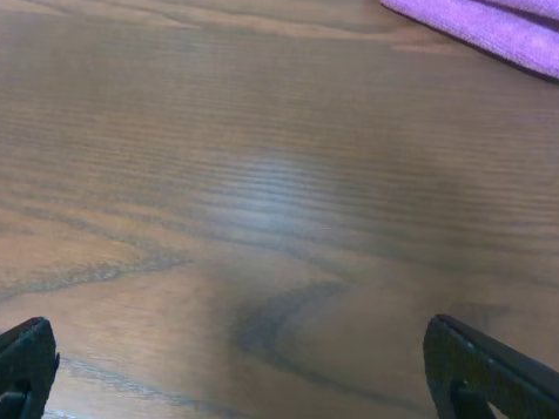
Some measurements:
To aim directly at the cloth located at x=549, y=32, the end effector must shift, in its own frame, up.
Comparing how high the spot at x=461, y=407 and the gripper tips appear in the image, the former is lower.
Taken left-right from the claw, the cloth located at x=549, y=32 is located 8 in to the right.
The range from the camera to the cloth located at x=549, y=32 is 9 in.
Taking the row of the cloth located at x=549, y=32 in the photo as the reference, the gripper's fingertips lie below it.
